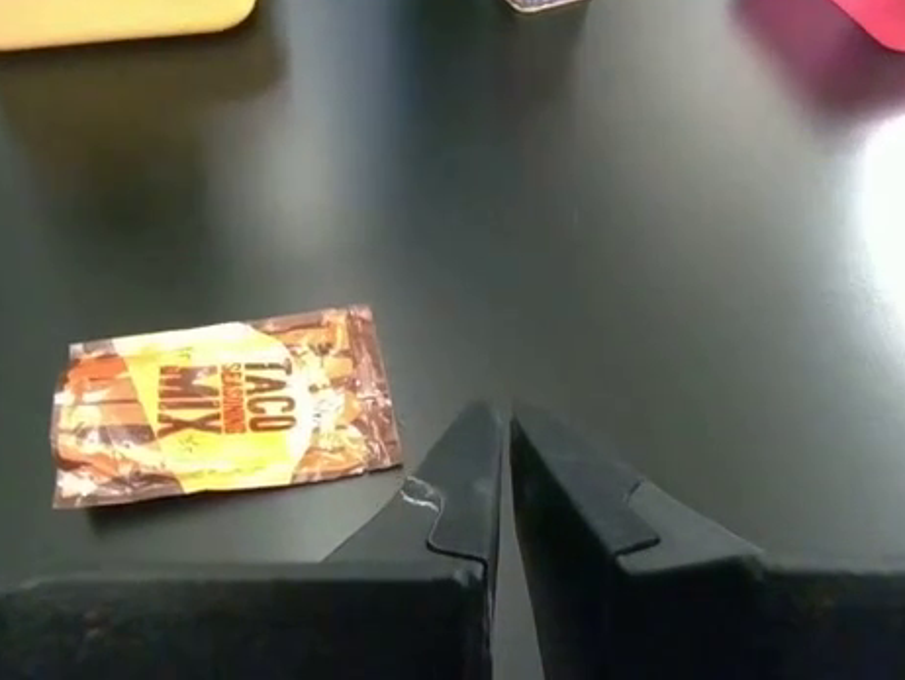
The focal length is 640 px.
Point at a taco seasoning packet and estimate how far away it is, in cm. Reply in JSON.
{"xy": [238, 404], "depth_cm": 25.3}
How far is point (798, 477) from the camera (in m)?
0.253
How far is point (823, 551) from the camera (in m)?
0.237
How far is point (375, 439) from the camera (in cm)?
25.4
